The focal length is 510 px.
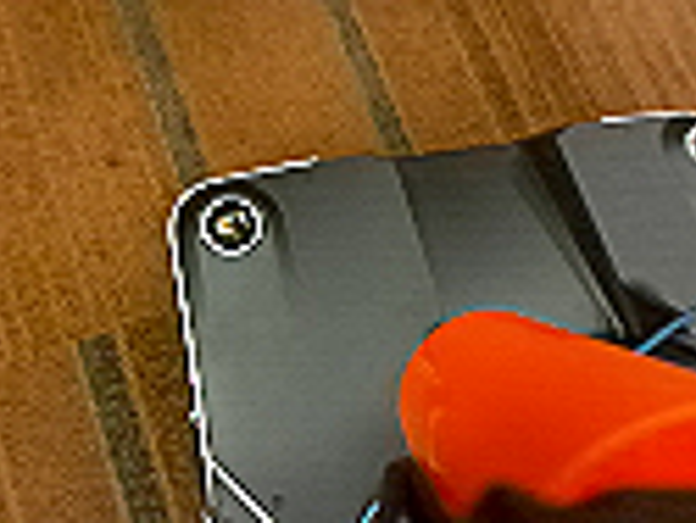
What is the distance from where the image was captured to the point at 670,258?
21.44 inches

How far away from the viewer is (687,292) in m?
0.537

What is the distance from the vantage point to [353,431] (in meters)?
0.416

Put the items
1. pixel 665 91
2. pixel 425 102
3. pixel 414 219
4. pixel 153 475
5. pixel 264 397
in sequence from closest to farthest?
pixel 264 397, pixel 414 219, pixel 153 475, pixel 425 102, pixel 665 91

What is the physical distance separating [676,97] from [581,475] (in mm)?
1139

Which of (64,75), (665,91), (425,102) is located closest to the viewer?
(64,75)

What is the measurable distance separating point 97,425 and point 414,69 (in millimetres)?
735

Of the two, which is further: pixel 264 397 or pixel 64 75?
pixel 64 75

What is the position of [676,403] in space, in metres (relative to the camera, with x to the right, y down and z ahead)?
(0.063, 0.027, 0.098)

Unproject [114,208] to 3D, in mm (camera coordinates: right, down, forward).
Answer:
(-332, -75, 707)

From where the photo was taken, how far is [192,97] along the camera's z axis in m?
0.769

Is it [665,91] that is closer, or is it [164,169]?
[164,169]

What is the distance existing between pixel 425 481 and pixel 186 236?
34.8cm

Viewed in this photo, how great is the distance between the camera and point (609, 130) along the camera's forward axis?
575 mm

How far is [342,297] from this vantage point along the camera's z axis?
448 millimetres

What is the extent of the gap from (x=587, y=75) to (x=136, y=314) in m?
0.893

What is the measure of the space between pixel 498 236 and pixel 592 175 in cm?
13.4

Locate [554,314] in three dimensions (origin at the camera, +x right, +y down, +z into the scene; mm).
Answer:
(209, 54, 519)

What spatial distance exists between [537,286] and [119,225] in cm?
55.2

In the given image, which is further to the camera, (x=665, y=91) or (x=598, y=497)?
(x=665, y=91)

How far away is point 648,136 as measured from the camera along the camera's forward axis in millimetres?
582

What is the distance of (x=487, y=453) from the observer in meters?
0.117

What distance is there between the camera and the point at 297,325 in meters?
0.434
